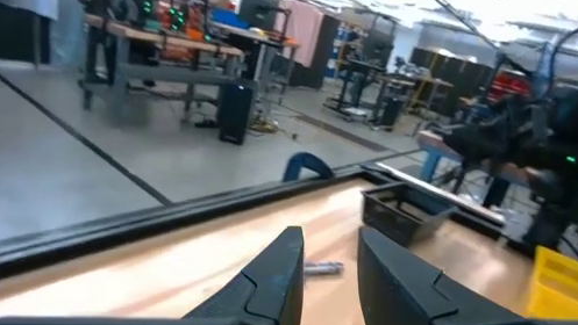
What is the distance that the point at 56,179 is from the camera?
2.373 meters

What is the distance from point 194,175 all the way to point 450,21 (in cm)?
415.8

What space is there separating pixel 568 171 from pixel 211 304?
69.2 centimetres

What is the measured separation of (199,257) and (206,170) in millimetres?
2704

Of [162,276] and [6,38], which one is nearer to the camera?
[162,276]

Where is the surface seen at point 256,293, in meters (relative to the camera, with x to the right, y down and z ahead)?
(-0.006, 0.023, 0.065)

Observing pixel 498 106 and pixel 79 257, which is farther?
pixel 498 106

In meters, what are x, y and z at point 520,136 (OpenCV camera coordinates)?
(0.335, -0.038, 0.534)

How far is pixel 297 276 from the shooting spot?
74 mm

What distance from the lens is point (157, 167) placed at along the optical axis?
2895mm

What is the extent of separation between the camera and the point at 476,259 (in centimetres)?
58.7

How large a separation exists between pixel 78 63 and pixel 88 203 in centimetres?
368.8

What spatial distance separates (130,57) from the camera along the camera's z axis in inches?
138.46

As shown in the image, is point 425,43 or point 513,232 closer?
point 513,232

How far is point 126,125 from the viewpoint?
3631mm

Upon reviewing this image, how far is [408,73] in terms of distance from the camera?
5415 millimetres

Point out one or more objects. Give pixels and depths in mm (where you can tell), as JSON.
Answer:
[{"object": "grey crayon", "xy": [323, 269], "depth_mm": 451}, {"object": "black tray", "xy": [407, 210]}]

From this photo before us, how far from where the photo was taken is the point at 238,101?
375.1cm
